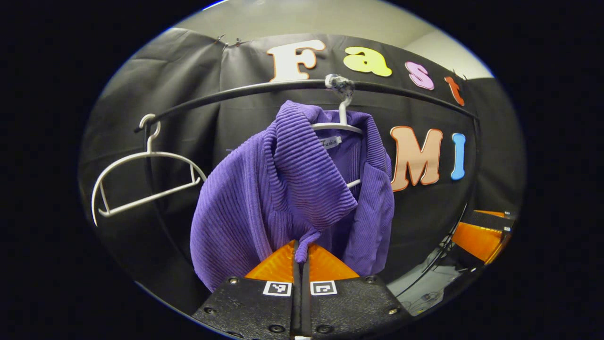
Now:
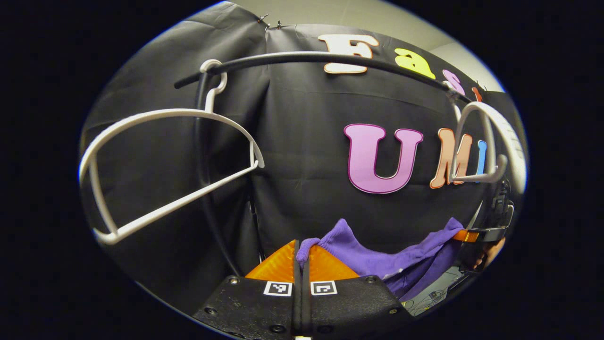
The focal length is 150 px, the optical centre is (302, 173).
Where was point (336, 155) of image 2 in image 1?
hidden
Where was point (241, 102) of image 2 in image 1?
[194, 127]
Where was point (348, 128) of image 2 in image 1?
hidden
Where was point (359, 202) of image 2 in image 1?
hidden
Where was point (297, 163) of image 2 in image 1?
hidden
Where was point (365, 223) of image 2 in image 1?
hidden
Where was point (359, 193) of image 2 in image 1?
hidden
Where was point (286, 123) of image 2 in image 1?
[237, 141]
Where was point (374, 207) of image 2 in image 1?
hidden
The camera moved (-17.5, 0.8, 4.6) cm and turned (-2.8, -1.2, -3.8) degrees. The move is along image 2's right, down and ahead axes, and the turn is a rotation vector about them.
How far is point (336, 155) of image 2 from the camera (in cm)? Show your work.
Match in image 1: hidden, so can't triangulate
Estimated depth ~ 50.9 cm
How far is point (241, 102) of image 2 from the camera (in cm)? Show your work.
Match in image 1: (194, 127)
Lens distortion: too large to triangulate
Estimated depth ~ 37.0 cm
